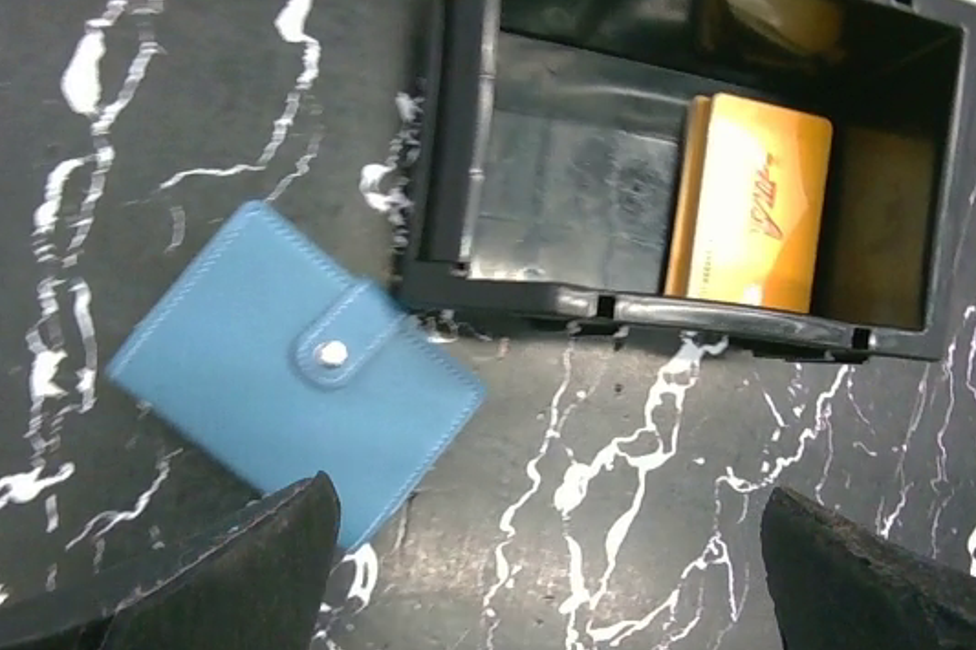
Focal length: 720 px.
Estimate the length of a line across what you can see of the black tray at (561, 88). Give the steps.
Real size ≈ 17.7 cm
Edges: (427, 113), (947, 177)
Apparent size = √((947 − 427)² + (177 − 113)²) = 524 px
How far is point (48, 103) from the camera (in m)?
0.23
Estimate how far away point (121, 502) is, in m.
0.25
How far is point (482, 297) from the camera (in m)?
0.22
